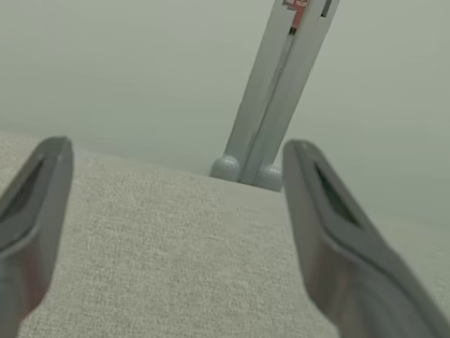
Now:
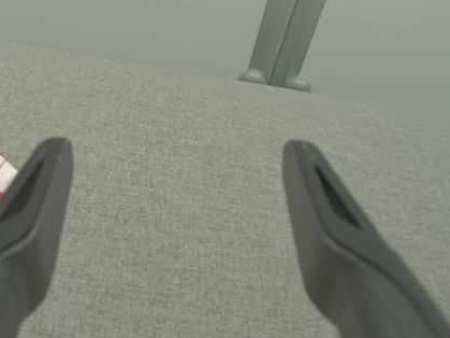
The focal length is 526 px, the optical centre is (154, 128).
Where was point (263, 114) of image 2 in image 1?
[235, 221]
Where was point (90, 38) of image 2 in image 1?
[69, 115]
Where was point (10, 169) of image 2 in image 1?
out of view
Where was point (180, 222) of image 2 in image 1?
out of view
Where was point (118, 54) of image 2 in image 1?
[96, 132]
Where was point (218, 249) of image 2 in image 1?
out of view
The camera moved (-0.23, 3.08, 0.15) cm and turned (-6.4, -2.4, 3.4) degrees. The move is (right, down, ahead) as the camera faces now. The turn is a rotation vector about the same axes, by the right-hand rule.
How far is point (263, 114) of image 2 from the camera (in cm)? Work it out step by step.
Same point in image 1: (235, 221)
Lens distortion: small
Corrected for the turn = (235, 221) rotated by (6.4, 2.4, -3.4) degrees = (260, 156)
Disparity in y = 156 − 114 = 42 px
Pixels from centre = 156 − 128 = 28 px
Depth = (focal length × move down − pixels from centre × move ahead) ÷ disparity = (526 × 3.08 − 28 × 0.15) ÷ 42 = (1620.08 − 4.2) ÷ 42 = 1615.88 ÷ 42 = 38.5 cm
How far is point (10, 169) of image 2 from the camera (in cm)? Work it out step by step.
Same point in image 1: out of view, so can't triangulate
Depth ≈ 26.0 cm
